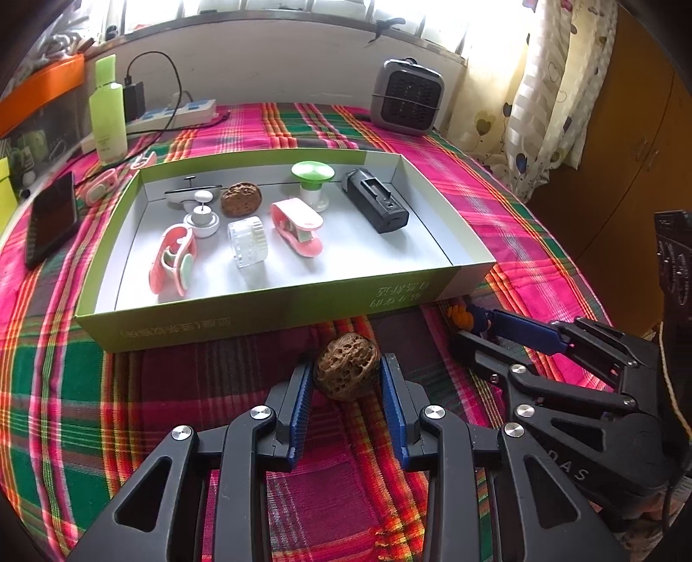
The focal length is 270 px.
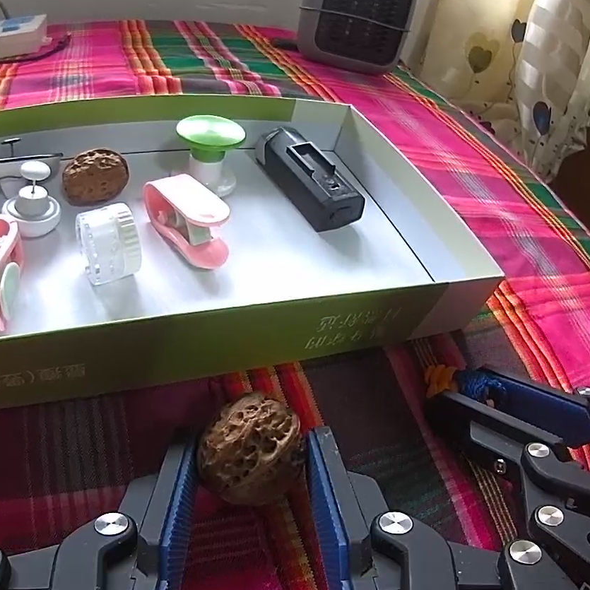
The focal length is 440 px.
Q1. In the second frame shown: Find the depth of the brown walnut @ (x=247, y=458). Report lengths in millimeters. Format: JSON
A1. {"result_mm": 105}

